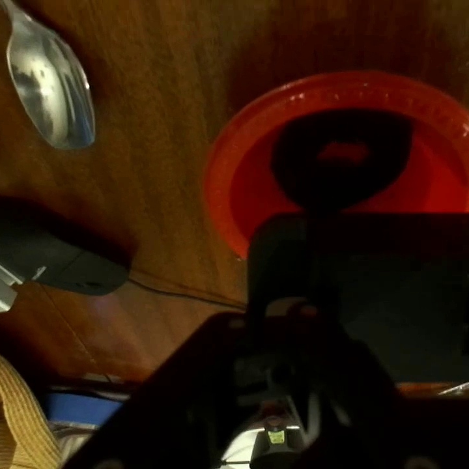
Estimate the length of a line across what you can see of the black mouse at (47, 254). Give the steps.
Actual size ≈ 4.8 cm
Endpoints: (34, 280), (65, 219)
Size in the image = √((65 − 34)² + (280 − 219)²) = 68 px
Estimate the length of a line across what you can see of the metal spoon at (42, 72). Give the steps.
Actual size ≈ 3.5 cm
Endpoints: (14, 84), (77, 59)
Size in the image = √((77 − 14)² + (84 − 59)²) = 68 px
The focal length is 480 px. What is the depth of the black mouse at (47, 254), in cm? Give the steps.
Depth = focal length × actual size / size in the image = 480 × 4.8 / 68 = 33.9 cm
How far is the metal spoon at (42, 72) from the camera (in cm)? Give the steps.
Depth = focal length × actual size / size in the image = 480 × 3.5 / 68 = 24.7 cm
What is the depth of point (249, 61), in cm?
24.4
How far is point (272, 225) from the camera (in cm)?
16.1
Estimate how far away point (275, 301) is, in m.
0.150
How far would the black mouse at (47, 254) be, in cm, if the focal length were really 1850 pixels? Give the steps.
Depth = focal length × actual size / size in the image = 1850 × 4.8 / 68 = 130.6 cm
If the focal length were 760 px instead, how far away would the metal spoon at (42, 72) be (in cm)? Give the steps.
Depth = focal length × actual size / size in the image = 760 × 3.5 / 68 = 39.1 cm
